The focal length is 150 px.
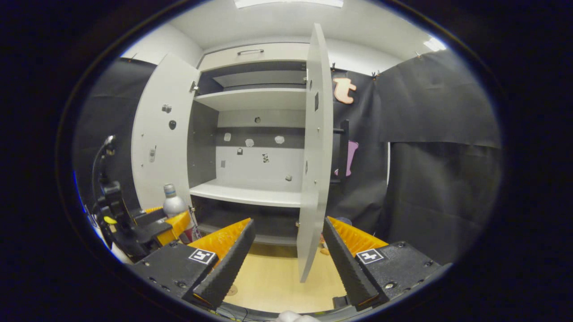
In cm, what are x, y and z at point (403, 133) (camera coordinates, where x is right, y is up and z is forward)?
(75.7, 22.7, 69.0)

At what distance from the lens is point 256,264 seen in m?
0.476

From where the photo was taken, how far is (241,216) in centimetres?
68.3

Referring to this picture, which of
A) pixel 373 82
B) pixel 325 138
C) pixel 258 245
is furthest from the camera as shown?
pixel 373 82

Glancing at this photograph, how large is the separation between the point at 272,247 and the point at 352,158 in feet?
2.782

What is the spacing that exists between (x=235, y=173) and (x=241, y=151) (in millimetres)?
141

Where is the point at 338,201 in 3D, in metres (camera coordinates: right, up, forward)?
(0.405, -0.336, 1.048)

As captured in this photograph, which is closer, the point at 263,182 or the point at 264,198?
the point at 264,198

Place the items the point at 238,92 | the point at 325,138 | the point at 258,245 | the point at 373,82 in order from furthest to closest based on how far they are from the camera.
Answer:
the point at 373,82 → the point at 258,245 → the point at 238,92 → the point at 325,138

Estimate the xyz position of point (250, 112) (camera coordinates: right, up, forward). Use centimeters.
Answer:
(-19.8, 31.4, 69.7)

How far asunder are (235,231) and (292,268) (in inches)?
21.47

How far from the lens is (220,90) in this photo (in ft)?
2.079

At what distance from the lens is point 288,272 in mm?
424

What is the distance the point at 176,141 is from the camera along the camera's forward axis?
1.296 feet

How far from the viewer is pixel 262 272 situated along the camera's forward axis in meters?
0.423

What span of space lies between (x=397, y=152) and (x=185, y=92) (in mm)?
1230

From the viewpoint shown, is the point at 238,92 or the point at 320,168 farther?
the point at 238,92

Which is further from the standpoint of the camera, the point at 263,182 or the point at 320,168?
the point at 263,182

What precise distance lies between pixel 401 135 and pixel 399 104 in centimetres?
25.1

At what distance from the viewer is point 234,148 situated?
727 millimetres

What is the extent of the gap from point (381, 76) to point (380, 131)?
0.564 m

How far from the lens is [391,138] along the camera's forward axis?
0.802 metres

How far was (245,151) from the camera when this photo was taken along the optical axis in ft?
2.390
